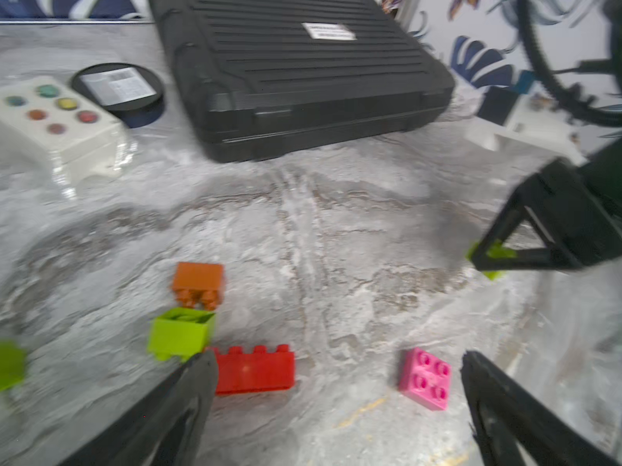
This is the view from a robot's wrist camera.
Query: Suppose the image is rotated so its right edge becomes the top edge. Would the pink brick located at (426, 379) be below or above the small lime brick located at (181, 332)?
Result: Above.
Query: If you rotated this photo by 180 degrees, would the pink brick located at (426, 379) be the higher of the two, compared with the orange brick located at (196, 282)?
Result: Yes.
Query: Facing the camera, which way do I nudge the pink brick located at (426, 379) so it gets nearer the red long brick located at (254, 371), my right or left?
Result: Right.
